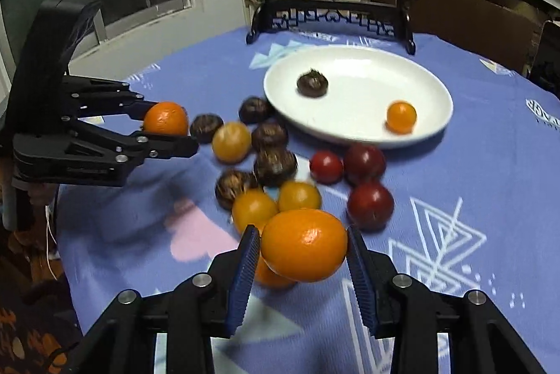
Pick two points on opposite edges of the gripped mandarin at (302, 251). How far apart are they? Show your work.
True size ~ 3.4 cm
Endpoints: (300, 282), (307, 207)
Size in the image = sqrt((307 - 300)**2 + (282 - 207)**2) = 75 px
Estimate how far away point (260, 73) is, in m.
0.42
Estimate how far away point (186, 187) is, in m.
0.24
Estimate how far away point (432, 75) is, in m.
0.34
